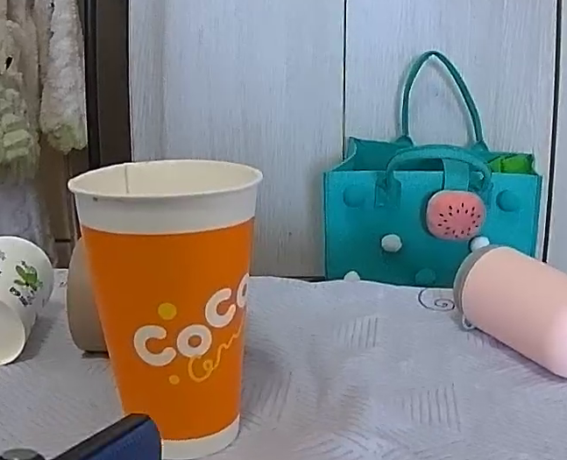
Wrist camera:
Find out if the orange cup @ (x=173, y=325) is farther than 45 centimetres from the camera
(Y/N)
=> N.
